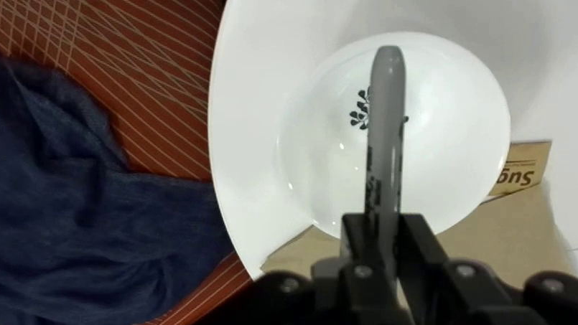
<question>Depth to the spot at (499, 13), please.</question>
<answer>36 centimetres.</answer>
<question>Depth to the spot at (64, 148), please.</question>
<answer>69 centimetres.</answer>
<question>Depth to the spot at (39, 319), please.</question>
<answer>80 centimetres.</answer>
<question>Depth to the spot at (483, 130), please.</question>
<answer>35 centimetres.</answer>
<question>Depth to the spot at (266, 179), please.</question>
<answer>42 centimetres.</answer>
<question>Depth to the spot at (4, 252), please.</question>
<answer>73 centimetres.</answer>
